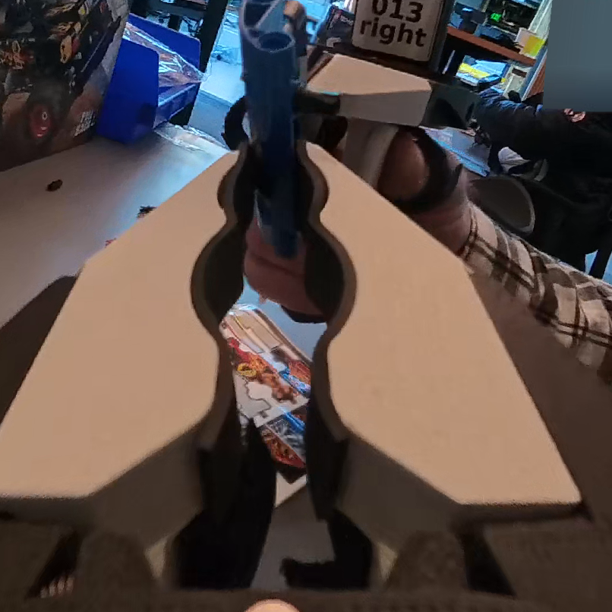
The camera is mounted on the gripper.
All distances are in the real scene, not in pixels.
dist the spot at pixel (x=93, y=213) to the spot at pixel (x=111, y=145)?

176 millimetres

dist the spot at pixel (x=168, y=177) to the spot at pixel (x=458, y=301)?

515 millimetres

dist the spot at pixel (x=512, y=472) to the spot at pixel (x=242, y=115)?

182 millimetres

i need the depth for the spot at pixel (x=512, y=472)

71 millimetres

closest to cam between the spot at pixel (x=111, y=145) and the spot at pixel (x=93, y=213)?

the spot at pixel (x=93, y=213)

